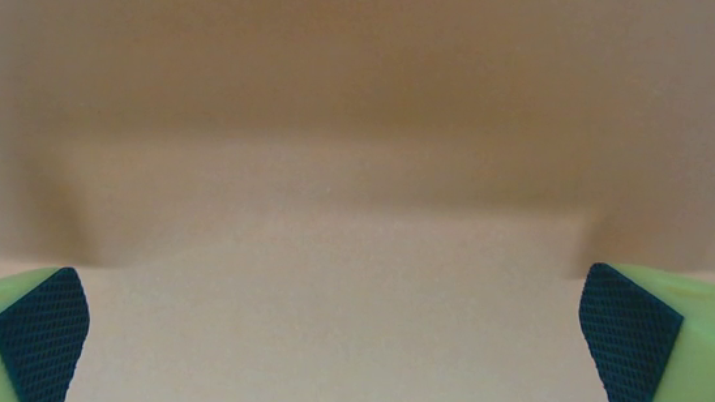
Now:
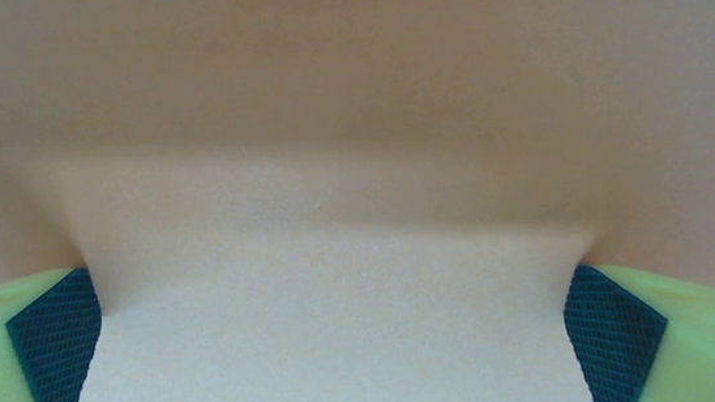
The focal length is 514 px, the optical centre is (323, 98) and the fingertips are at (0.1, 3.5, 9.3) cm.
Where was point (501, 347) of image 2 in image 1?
[502, 330]
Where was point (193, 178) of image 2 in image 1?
[214, 162]
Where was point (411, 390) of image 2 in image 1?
[419, 375]
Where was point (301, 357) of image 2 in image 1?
[314, 340]
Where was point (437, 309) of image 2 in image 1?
[440, 291]
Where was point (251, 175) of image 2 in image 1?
[267, 158]
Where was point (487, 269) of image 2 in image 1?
[485, 251]
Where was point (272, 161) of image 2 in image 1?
[284, 143]
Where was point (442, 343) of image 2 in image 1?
[447, 326]
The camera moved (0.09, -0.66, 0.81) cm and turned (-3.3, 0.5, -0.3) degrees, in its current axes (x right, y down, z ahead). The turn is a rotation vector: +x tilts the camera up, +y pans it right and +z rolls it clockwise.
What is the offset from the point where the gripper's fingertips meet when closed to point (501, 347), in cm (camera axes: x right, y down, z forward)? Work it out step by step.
Same point in image 1: (502, 330)
Lens distortion: small
Corrected for the turn = (502, 330) rotated by (3.3, -0.5, 0.3) degrees = (492, 296)
Disparity in y = 296 - 347 = -51 px
Pixels from centre = 296 - 98 = 198 px
Depth = (focal length · move down - pixels from centre · move ahead) / disparity = (514 · (-0.66) - 198 · 0.81) / (-51) = (-339.24 - 160.38) / (-51) = -499.62 / (-51) = 9.8 cm
Right of the camera = (x - centre x) · depth / focal length = (501 - 323) · 9.8 / 514 = 3.4 cm
Down from the camera = (y - centre y) · depth / focal length = (347 - 98) · 9.8 / 514 = 4.7 cm
Offset = (right, down, depth) - fingertips = (3.4, 4.7, 9.8) - (0.1, 3.5, 9.3) = (3.3, 1.2, 0.5) cm
Is that point where the fingertips would close? maybe
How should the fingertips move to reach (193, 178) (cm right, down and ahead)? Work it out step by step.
Same point in image 1: (214, 162)
Lens distortion: small
Corrected for the turn = (214, 162) rotated by (3.3, -0.5, 0.3) degrees = (210, 132)
Disparity in y = 132 - 178 = -46 px
Pixels from centre = 132 - 98 = 34 px
Depth = (focal length · move down - pixels from centre · move ahead) / disparity = (514 · (-0.66) - 34 · 0.81) / (-46) = (-339.24 - 27.54) / (-46) = -366.78 / (-46) = 8.0 cm
Right of the camera = (x - centre x) · depth / focal length = (193 - 323) · 8.0 / 514 = -2.0 cm
Down from the camera = (y - centre y) · depth / focal length = (178 - 98) · 8.0 / 514 = 1.2 cm
Offset = (right, down, depth) - fingertips = (-2.0, 1.2, 8.0) - (0.1, 3.5, 9.3) = (-2.1, -2.3, -1.3) cm
Is that point where the fingertips would close? no
